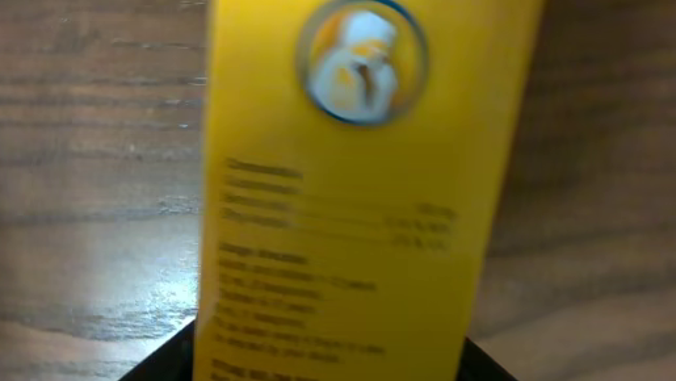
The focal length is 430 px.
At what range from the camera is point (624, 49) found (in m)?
0.11

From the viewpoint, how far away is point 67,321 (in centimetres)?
12.6

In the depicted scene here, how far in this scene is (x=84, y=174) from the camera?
117 mm

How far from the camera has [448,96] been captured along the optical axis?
0.05 metres

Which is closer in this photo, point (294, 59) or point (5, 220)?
point (294, 59)

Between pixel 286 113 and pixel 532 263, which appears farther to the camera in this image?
pixel 532 263

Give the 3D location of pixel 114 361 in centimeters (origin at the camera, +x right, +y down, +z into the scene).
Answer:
(-7.0, 5.4, 12.9)

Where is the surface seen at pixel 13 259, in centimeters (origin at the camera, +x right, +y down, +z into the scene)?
(-9.8, 2.1, 12.3)

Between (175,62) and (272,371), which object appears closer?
(272,371)

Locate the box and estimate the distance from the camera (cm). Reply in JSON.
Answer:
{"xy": [364, 200], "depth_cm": 5.7}

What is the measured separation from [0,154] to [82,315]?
53 millimetres

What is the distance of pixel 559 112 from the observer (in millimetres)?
111

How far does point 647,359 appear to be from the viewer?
4.86 inches

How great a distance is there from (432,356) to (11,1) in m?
0.13

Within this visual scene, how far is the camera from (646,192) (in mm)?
114

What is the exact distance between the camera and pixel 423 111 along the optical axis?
5.5 cm

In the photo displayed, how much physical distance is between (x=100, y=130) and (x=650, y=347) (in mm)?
166
